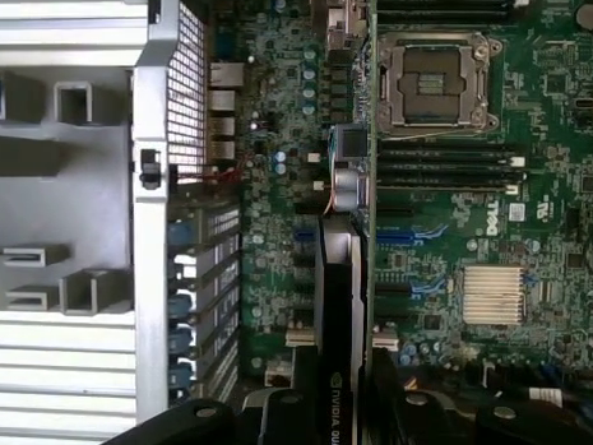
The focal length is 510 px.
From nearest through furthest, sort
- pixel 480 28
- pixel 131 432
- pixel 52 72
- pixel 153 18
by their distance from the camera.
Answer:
pixel 131 432, pixel 153 18, pixel 480 28, pixel 52 72

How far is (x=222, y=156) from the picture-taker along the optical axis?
37.5 centimetres

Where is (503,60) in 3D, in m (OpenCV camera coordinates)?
(0.153, -0.120, 0.365)

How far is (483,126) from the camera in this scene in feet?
1.206

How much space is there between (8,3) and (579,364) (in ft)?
1.794

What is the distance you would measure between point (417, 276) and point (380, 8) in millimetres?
204

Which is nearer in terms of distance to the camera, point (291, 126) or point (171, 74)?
point (171, 74)

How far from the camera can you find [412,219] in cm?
38.3

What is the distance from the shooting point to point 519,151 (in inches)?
14.43

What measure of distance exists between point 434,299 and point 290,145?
16.2 centimetres

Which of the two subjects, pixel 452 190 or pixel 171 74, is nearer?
pixel 171 74

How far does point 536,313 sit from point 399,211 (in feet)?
0.431

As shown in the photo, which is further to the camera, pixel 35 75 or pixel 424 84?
pixel 35 75

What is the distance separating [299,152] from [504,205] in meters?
0.161

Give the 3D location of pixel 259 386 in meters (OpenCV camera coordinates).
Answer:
(-0.029, 0.130, 0.403)

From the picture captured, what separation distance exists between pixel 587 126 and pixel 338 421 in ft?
1.047

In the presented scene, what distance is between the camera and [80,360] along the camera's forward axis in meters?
0.446

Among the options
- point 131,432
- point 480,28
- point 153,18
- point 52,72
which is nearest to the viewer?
point 131,432

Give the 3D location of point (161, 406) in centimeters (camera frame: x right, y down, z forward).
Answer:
(-6.8, 9.3, 25.8)

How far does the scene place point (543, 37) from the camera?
36.0cm

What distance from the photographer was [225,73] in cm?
35.7

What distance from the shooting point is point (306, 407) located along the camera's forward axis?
113 millimetres

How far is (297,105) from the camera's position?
38.3 centimetres
